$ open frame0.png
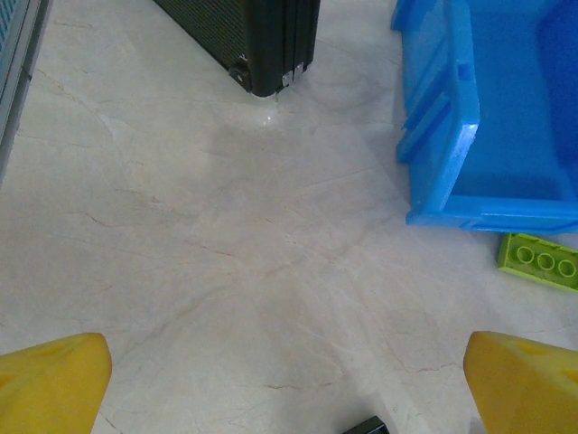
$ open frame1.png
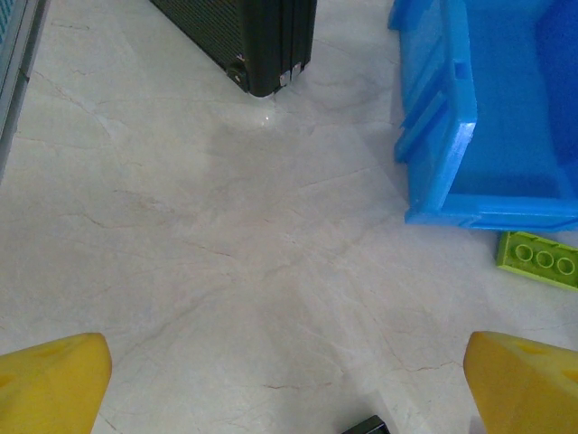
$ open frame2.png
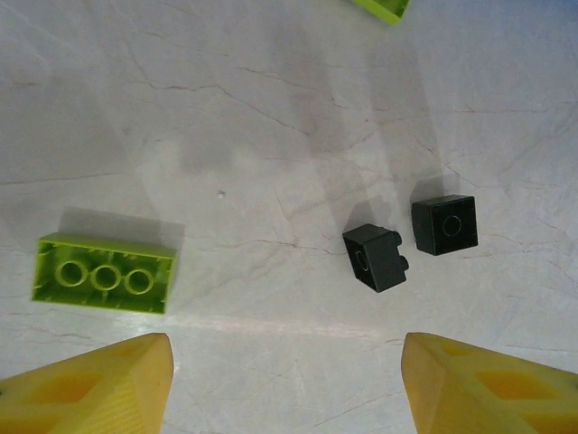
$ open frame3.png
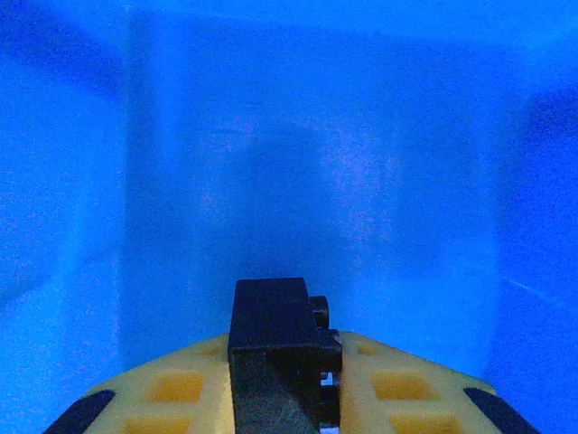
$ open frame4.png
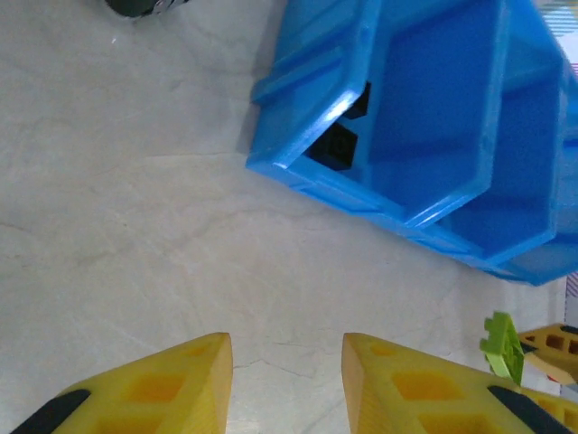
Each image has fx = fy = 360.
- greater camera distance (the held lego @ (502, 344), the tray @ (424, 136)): The tray.
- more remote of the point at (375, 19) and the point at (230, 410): The point at (230, 410).
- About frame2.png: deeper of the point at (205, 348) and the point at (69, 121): The point at (205, 348).
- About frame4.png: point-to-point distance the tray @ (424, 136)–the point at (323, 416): 265 mm.
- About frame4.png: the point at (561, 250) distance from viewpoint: 467 mm.
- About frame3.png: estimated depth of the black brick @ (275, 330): 76 mm.
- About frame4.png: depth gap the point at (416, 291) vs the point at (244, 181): 134 mm.
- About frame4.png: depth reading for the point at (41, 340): 193 mm.
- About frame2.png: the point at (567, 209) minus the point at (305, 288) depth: 37 mm.
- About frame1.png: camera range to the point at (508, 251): 273 mm.
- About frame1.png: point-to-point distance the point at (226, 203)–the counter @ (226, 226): 19 mm.
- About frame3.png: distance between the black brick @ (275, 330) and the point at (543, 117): 102 mm.
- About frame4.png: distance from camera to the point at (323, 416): 318 mm.
